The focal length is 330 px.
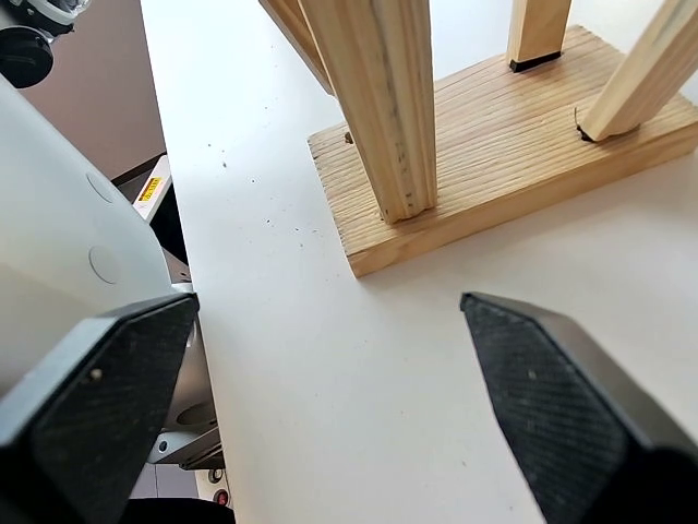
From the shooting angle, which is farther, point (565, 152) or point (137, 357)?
point (565, 152)

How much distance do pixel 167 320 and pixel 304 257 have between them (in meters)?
0.17

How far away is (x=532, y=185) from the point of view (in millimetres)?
197

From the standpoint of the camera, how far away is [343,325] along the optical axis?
0.22 metres

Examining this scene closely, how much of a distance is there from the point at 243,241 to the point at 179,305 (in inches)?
7.90

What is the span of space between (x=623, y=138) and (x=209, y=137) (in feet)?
1.19

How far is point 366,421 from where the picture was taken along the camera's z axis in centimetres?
18.7

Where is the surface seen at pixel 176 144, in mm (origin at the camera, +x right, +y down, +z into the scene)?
(-189, -157, 381)

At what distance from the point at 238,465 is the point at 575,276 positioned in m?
0.22

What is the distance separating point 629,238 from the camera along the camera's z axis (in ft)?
0.61

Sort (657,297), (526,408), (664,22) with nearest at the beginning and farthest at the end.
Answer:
(526,408) → (664,22) → (657,297)

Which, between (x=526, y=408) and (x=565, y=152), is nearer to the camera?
(x=526, y=408)

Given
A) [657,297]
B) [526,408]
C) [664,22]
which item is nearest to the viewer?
[526,408]

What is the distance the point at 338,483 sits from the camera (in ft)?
0.58

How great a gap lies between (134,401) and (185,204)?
0.30 metres

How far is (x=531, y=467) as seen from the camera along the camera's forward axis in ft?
0.23

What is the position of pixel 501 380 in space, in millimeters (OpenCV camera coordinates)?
(39, 24, 80)

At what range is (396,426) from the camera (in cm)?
18.1

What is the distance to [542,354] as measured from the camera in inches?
2.53

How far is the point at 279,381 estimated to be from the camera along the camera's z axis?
0.705 feet

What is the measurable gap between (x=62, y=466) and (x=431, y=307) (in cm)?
18.4

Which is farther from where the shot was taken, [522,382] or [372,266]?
[372,266]

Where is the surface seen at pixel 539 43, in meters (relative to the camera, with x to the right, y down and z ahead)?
(0.135, -0.162, 0.225)
